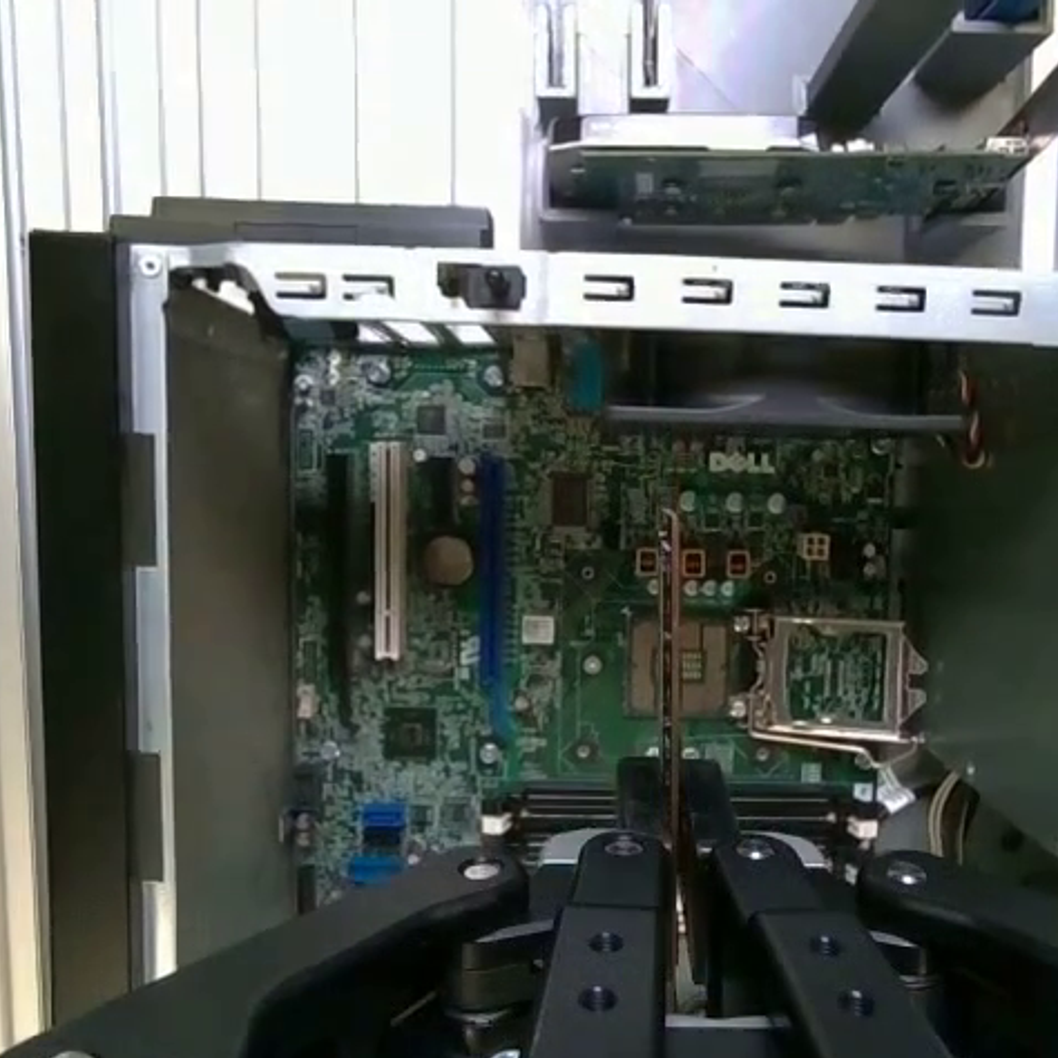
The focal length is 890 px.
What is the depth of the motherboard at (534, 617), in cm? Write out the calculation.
Physical size: about 24.8 cm
Opposite edges: (296, 619), (896, 614)
Apparent size = sqrt((896 - 296)^2 + (619 - 614)^2) = 600 px
Distance = focal length * physical size / apparent size = 890 * 24.8 / 600 = 36.8 cm
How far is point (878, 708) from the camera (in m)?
0.362
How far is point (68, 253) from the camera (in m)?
0.195
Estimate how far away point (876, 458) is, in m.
0.361
